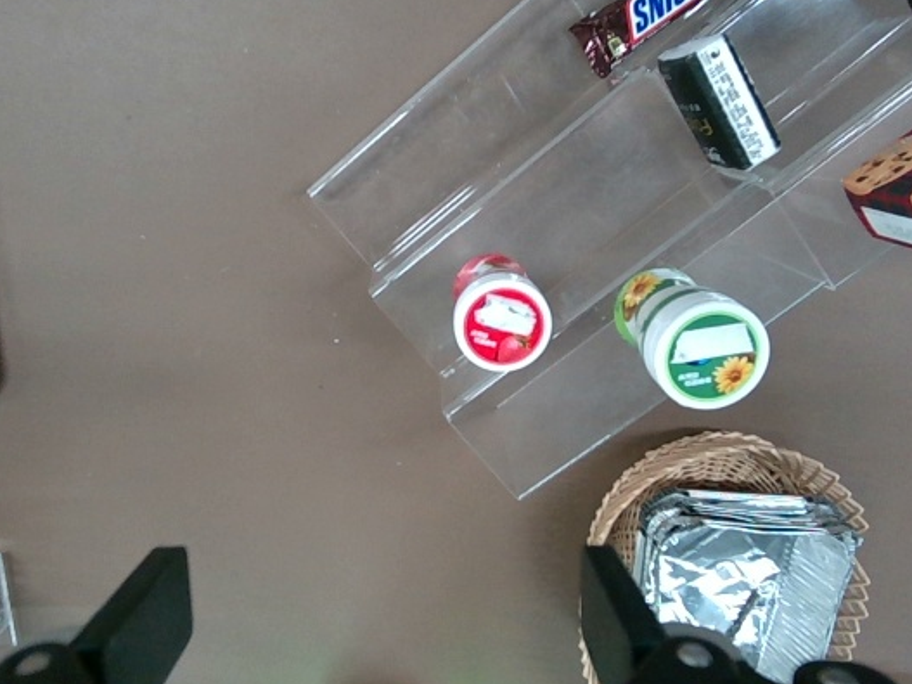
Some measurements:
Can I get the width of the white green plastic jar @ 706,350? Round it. About 5 cm
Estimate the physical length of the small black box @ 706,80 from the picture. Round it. About 8 cm
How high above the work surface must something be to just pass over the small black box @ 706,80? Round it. About 14 cm
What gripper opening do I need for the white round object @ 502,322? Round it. About 5 cm
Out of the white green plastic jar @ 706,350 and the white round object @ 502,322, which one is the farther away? The white round object
